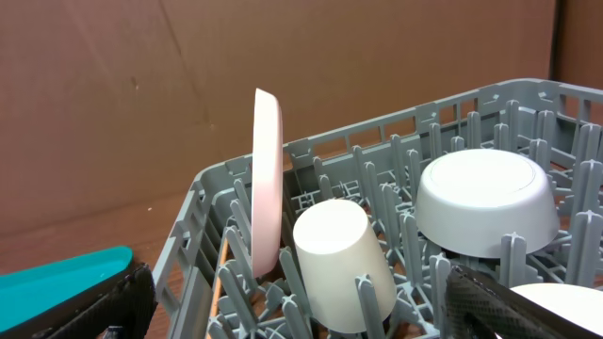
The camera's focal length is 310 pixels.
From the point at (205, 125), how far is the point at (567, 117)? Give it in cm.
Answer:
approx. 55.6 centimetres
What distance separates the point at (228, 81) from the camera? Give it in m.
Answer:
approx. 0.558 metres
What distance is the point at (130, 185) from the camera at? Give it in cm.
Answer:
approx. 64.1 centimetres
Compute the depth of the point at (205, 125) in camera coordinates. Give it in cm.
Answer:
approx. 59.3 centimetres
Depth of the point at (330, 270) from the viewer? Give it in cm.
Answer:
approx. 21.1 centimetres
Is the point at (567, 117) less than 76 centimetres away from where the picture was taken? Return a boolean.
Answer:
true
